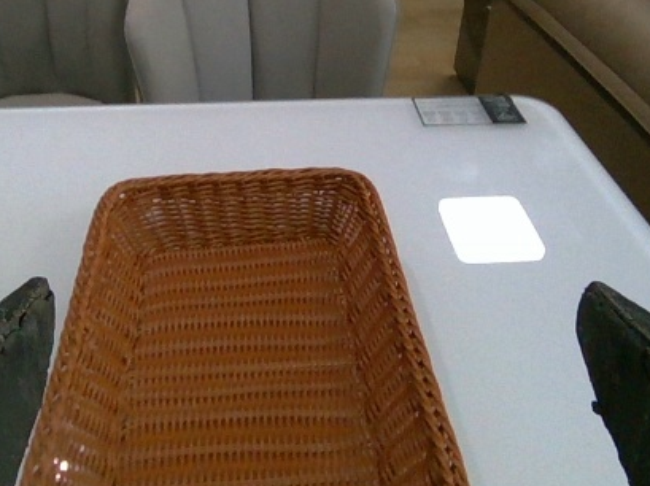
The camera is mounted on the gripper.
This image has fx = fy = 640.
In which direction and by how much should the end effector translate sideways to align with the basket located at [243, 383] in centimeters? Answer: left 2.3 centimeters
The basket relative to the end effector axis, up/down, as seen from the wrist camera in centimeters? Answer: down 30.5 centimeters
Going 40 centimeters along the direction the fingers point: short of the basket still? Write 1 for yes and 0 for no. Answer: 0
